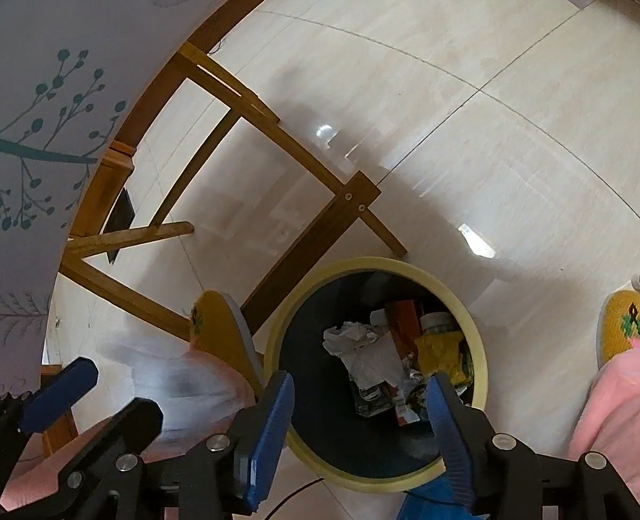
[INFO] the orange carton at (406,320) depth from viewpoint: 16 inches
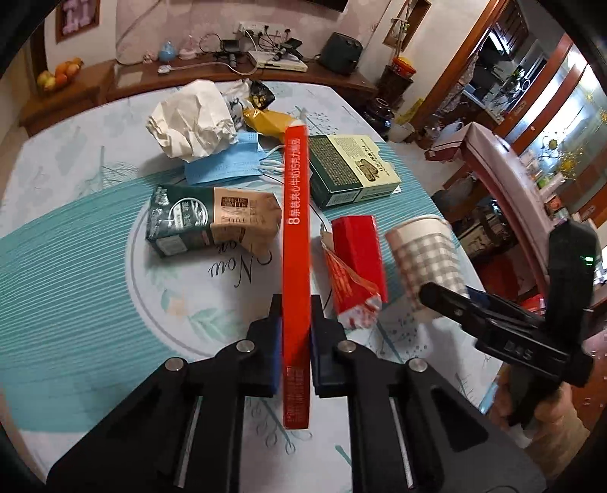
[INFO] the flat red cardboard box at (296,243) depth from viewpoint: 4 inches
